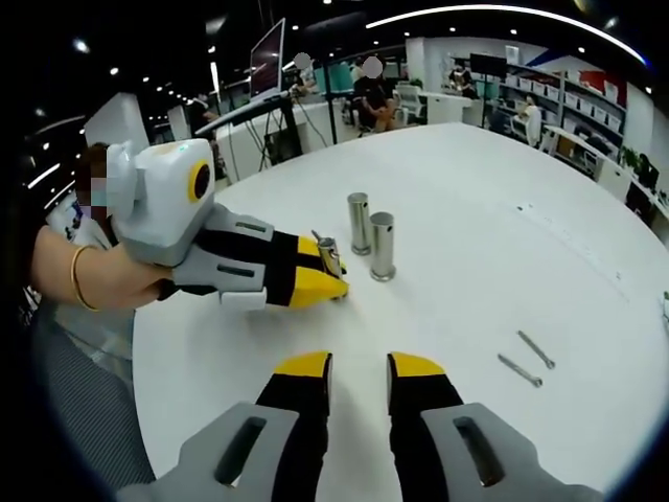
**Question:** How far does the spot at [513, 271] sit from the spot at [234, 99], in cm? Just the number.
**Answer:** 507.0

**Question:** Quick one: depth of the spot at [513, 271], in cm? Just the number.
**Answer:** 19.3

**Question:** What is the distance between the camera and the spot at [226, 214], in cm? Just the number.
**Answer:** 16.3

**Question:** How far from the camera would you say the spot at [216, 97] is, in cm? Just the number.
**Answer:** 311.0

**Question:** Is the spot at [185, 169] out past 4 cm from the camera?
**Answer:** yes

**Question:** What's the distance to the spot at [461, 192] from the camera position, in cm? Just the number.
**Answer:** 31.5

